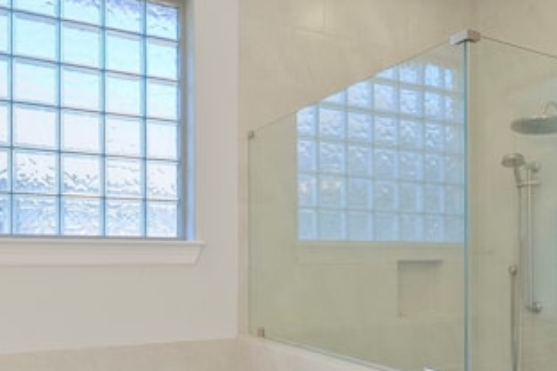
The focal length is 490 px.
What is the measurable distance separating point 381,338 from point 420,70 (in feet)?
2.81

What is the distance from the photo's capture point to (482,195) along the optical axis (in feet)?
5.46

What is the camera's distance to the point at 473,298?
157 cm

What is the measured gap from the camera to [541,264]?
2053 millimetres

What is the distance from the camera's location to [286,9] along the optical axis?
7.87 ft

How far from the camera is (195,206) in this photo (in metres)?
2.03

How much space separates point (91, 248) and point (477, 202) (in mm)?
1321

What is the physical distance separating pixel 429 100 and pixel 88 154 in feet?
4.16

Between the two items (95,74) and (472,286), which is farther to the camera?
(95,74)

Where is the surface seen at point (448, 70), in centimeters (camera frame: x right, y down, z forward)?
(45, -30, 146)

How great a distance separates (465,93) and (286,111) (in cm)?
99

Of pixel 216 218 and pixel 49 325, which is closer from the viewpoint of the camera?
pixel 49 325

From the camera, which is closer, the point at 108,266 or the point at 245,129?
the point at 108,266

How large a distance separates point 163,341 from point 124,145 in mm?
826

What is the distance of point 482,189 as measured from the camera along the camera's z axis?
1.69m

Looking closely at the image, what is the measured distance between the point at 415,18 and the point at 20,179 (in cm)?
215

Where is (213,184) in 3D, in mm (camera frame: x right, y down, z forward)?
(-286, 5, 2081)

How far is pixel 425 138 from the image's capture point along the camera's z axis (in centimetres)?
164

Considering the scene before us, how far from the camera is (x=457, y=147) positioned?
1.53 meters

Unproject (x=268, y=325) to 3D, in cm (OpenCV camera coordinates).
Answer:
(-5, 59, 202)

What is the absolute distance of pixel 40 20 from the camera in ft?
6.30
